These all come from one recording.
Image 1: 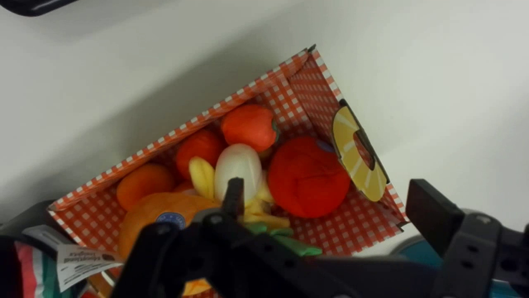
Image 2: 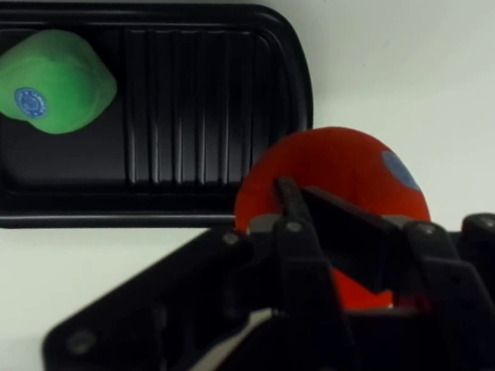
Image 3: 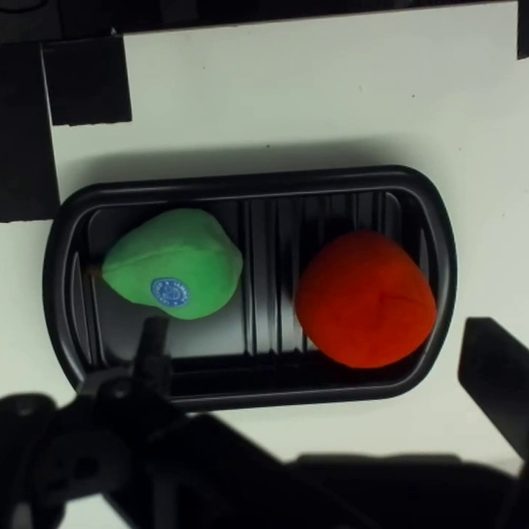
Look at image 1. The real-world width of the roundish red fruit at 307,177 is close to 8 cm.
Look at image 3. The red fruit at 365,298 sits 30 cm from the camera.
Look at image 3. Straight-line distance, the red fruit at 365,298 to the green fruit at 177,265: 11 cm.
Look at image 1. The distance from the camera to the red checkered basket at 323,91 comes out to 25 cm.
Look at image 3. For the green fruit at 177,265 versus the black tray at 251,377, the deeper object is the black tray.
